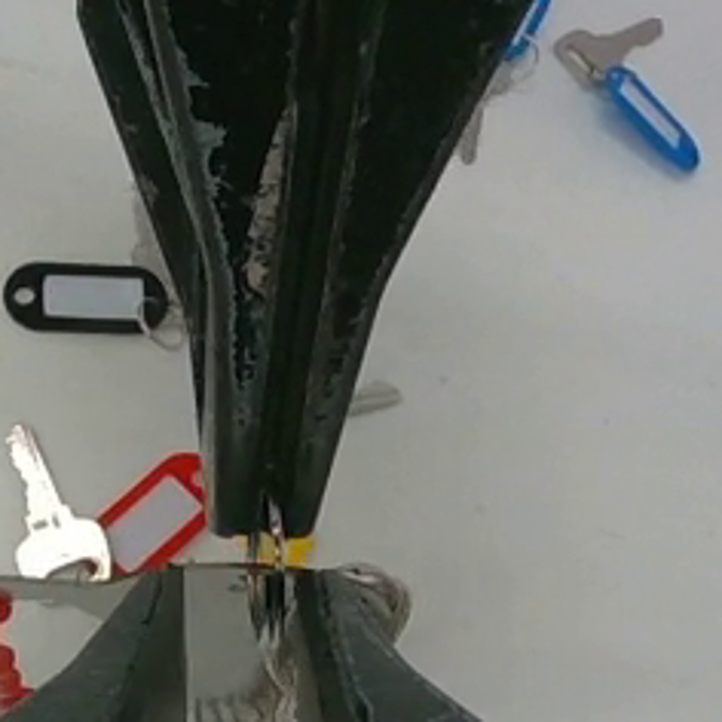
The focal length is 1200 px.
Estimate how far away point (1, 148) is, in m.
0.37
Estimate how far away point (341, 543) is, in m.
0.35
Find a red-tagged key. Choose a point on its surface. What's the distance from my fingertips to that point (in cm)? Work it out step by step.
Where the fingertips would meet: at (242, 592), depth ≈ 14.9 cm
Red-tagged key: at (157, 515), depth ≈ 33.9 cm
Forward = object depth - fingertip depth = 33.9 - 14.9 = 19.0 cm
Right of the fingertips ≈ -2.6 cm
Down from the fingertips ≈ 0.0 cm
Distance = sqrt(forward^2 + right^2 + down^2) = sqrt(19.0^2 + (-2.6)^2 + 0.0^2) = 19.2 cm
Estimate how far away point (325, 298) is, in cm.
12.9
